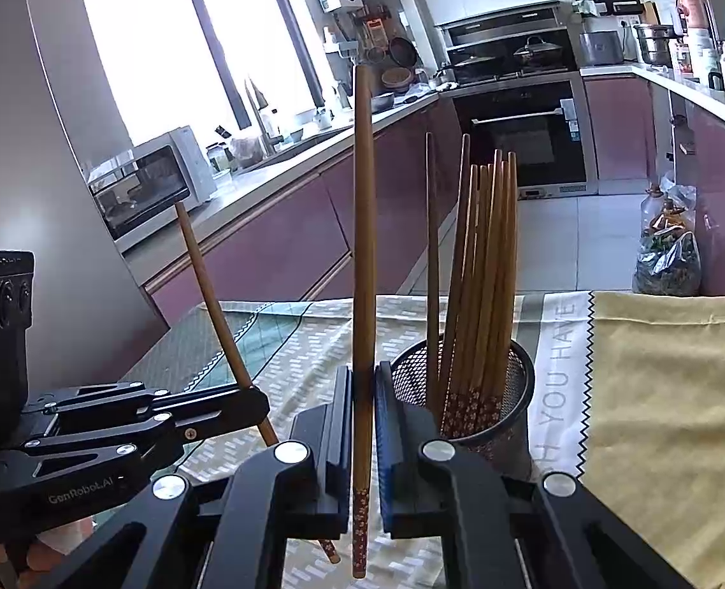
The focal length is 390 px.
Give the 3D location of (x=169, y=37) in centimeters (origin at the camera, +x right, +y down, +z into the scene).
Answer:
(-90.2, -119.4, 137.4)

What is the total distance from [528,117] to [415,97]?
27.12 inches

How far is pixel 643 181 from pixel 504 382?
2.40 m

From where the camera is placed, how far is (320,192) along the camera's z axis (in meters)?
1.27

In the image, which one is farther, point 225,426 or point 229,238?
point 229,238

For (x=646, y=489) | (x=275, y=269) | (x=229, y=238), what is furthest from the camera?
(x=275, y=269)

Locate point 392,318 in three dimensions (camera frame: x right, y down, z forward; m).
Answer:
(0.033, 0.026, 0.432)

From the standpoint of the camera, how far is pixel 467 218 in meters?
0.23

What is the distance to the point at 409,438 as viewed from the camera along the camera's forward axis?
86 millimetres

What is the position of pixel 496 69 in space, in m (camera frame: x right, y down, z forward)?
(0.843, -1.398, 2.050)

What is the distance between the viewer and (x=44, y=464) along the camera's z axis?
0.10m

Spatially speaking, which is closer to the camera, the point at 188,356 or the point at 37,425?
the point at 37,425

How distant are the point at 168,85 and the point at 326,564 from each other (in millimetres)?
1842

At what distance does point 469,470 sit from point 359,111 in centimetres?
10.0

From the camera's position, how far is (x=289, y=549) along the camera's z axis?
236 mm

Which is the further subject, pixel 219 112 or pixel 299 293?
pixel 219 112

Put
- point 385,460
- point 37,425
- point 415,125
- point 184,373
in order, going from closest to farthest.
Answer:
1. point 385,460
2. point 37,425
3. point 184,373
4. point 415,125

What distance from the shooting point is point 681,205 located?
1112 millimetres

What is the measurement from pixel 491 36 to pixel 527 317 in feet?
8.48

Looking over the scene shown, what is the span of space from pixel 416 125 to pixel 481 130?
0.48 meters

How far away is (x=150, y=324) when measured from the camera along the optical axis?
69.1cm

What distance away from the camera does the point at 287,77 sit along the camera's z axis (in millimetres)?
2113

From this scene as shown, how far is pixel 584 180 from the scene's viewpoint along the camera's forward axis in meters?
2.04
